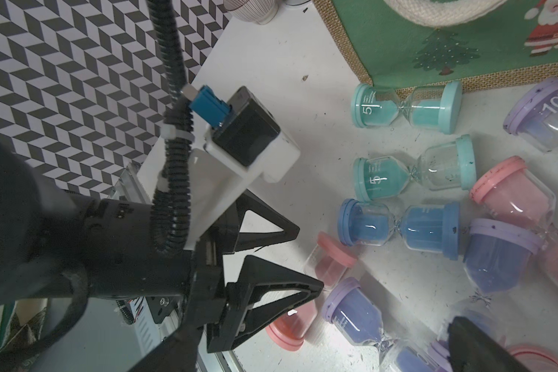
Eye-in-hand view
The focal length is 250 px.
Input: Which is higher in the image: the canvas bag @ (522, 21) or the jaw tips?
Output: In the image, the canvas bag @ (522, 21) appears higher than the jaw tips.
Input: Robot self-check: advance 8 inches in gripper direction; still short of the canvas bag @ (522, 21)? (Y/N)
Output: N
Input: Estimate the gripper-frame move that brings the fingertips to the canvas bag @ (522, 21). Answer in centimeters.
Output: Move 15.6 centimeters right, 11.4 centimeters up and 15.8 centimeters forward.
